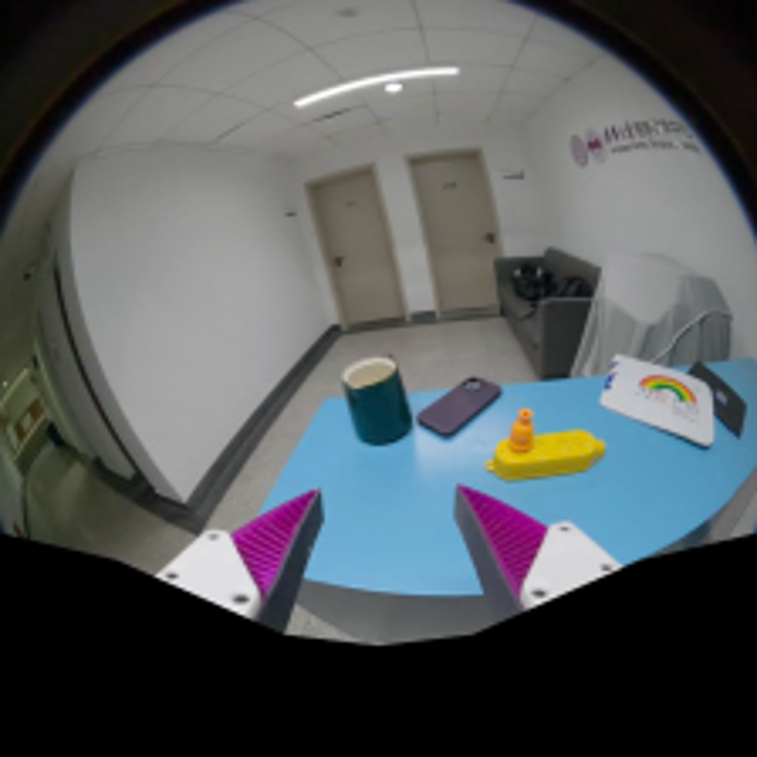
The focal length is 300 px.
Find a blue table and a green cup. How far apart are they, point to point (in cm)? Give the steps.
Blue table: pixel (407, 474), depth: about 40.8 cm
Green cup: pixel (373, 397), depth: about 43.6 cm
Offset in the image plane: about 12.1 cm
Depth offset = 43.6 - 40.8 = 2.8 cm
Straight-line distance = sqrt(offset in the image plane^2 + depth offset^2) = sqrt(12.1^2 + 2.8^2) = 12.4 cm
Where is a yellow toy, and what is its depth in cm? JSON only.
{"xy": [552, 447], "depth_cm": 34.0}
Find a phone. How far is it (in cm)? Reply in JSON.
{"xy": [461, 407], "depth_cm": 50.1}
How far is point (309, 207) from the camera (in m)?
3.196
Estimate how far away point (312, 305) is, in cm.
346.8
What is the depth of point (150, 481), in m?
1.416
